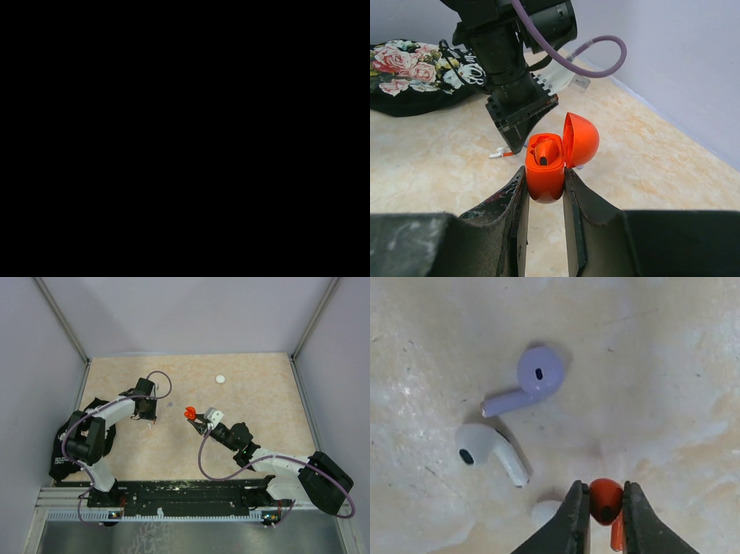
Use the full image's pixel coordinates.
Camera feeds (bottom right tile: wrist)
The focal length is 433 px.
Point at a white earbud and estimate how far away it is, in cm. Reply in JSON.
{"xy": [485, 449], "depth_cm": 15.0}
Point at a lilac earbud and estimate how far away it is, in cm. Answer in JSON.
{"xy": [537, 375], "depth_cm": 14.0}
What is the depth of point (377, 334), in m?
0.139
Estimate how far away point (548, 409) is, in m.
0.156
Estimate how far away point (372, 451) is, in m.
0.156
